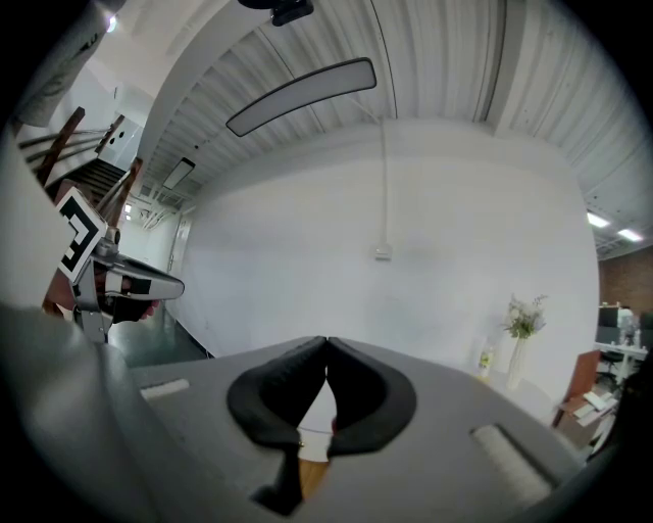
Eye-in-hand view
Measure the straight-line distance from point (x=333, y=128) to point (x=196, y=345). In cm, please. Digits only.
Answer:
300.1
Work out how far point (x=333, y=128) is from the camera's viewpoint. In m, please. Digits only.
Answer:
1.265
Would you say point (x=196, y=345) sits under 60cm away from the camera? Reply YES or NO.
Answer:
NO
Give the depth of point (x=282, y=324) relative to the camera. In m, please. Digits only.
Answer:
1.062
